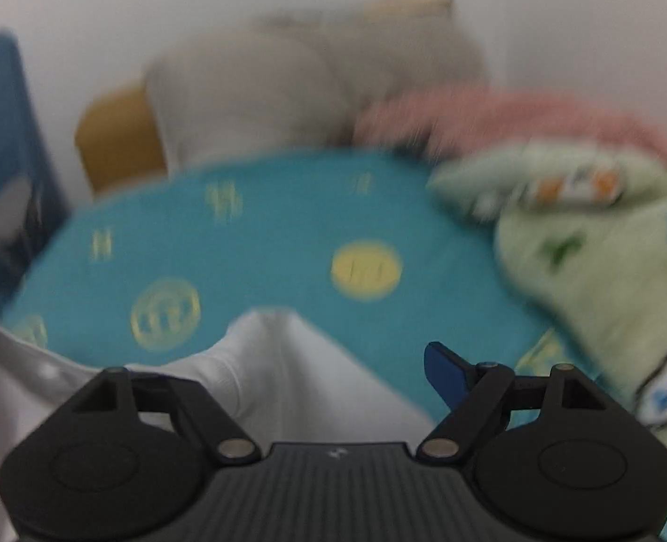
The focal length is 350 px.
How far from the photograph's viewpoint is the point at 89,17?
1.743ft

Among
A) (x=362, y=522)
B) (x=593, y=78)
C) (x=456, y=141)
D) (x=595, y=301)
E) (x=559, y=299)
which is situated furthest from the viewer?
(x=593, y=78)

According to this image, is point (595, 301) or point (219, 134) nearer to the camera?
point (595, 301)

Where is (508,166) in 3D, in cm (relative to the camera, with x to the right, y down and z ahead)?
(16.8, -10.0, 29.6)

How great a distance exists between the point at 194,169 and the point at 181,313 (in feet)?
0.971

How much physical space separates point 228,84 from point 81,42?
53.2 cm

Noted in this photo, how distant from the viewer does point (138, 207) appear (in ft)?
1.515

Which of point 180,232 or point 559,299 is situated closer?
point 559,299

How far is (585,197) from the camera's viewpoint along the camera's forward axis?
248 millimetres

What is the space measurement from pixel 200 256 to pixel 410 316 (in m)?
0.223

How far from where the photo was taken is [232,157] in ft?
1.682

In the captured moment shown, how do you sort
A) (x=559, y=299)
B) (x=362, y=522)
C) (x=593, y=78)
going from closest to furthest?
(x=362, y=522) → (x=559, y=299) → (x=593, y=78)

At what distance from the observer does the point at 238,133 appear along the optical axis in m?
0.530

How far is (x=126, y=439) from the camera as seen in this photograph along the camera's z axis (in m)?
0.053

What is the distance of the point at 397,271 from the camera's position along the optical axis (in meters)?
0.326

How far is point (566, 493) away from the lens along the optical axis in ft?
0.126

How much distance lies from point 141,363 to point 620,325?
0.379 metres

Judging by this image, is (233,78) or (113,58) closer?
(233,78)

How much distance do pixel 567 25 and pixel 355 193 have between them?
2.204ft

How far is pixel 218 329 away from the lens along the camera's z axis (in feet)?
0.912

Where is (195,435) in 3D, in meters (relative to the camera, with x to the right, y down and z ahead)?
(-0.029, 0.034, 0.063)

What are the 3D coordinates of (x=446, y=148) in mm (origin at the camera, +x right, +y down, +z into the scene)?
(145, -158, 416)

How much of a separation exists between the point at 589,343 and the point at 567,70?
0.709m
